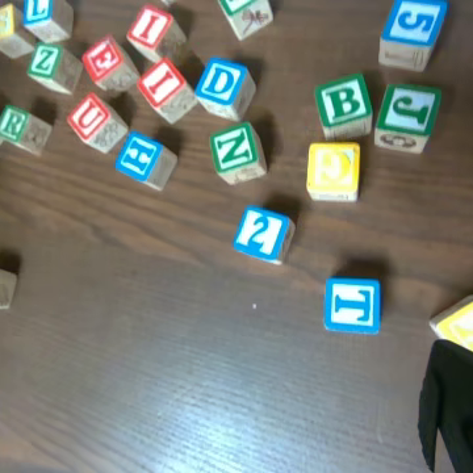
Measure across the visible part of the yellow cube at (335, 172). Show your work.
Physical span ≈ 3.0 cm
Endpoints: (308, 172), (359, 172)
Span in the image = 359 - 308 = 51 px
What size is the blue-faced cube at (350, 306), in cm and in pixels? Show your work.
Physical span ≈ 3.0 cm
Endpoints: (325, 306), (380, 306)
Span in the image = 380 - 325 = 55 px
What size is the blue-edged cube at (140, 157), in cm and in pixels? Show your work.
Physical span ≈ 4.0 cm
Endpoints: (122, 148), (170, 172)
Span in the image = sqrt((170 - 122)^2 + (172 - 148)^2) = 54 px
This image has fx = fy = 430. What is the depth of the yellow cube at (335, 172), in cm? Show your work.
Distance from the camera = focal length * physical span / span in the image = 430 * 3.0 / 51 = 25.3 cm
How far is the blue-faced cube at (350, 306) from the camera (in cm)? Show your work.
Distance from the camera = focal length * physical span / span in the image = 430 * 3.0 / 55 = 23.5 cm
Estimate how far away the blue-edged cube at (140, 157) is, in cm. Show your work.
Distance from the camera = focal length * physical span / span in the image = 430 * 4.0 / 54 = 31.9 cm
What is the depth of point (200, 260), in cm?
31.6
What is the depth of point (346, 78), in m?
0.266
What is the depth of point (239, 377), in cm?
29.5
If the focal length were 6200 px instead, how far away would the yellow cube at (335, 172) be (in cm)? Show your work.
Distance from the camera = focal length * physical span / span in the image = 6200 * 3.0 / 51 = 364.7 cm
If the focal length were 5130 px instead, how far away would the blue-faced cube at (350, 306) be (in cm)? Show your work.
Distance from the camera = focal length * physical span / span in the image = 5130 * 3.0 / 55 = 279.8 cm
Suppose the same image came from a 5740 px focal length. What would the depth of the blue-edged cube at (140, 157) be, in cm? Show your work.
Distance from the camera = focal length * physical span / span in the image = 5740 * 4.0 / 54 = 425.2 cm
